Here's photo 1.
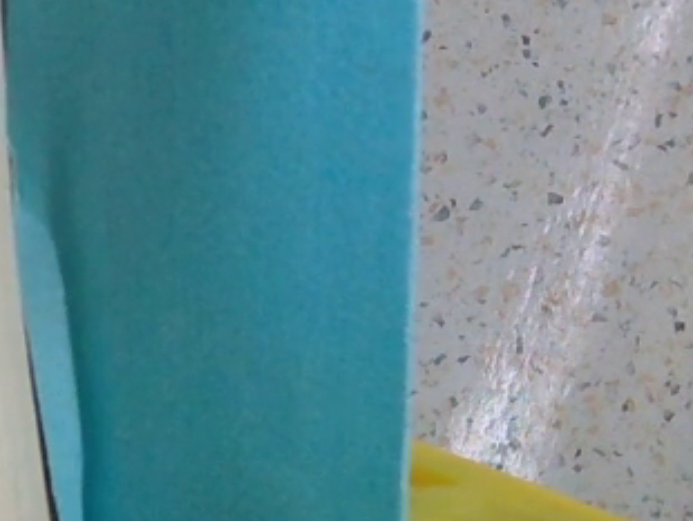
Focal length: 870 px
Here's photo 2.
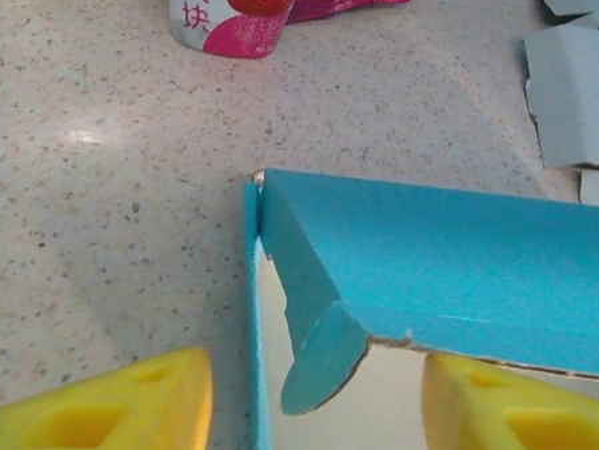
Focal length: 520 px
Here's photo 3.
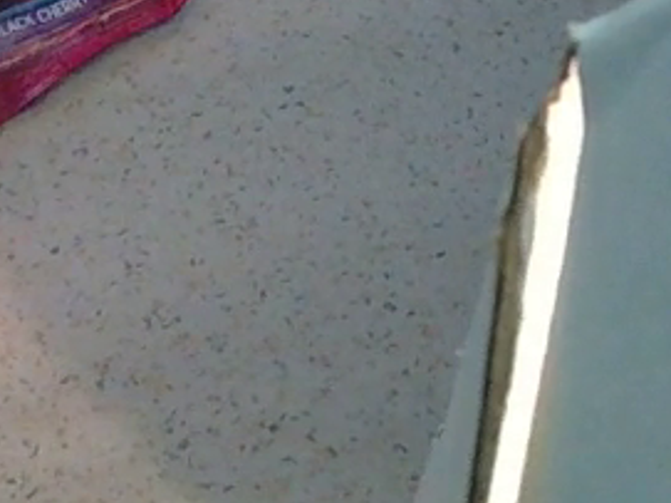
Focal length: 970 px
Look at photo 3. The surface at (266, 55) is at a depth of 40.0 cm.
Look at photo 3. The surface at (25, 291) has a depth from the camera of 34.5 cm.
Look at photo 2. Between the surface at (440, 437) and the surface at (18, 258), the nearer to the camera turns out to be the surface at (440, 437).
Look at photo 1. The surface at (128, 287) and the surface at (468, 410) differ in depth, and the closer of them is the surface at (128, 287).
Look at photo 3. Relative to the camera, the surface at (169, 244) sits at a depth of 35.4 cm.
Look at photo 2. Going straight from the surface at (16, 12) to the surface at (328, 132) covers 18.9 cm.
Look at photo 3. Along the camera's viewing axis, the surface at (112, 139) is 37.9 cm out.
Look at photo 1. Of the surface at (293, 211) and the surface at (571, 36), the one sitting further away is the surface at (571, 36).
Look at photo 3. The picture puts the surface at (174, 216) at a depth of 35.9 cm.
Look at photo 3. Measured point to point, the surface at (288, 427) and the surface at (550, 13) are 21.3 cm apart.
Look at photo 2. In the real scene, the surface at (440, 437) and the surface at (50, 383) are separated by 15.4 cm, point to point.
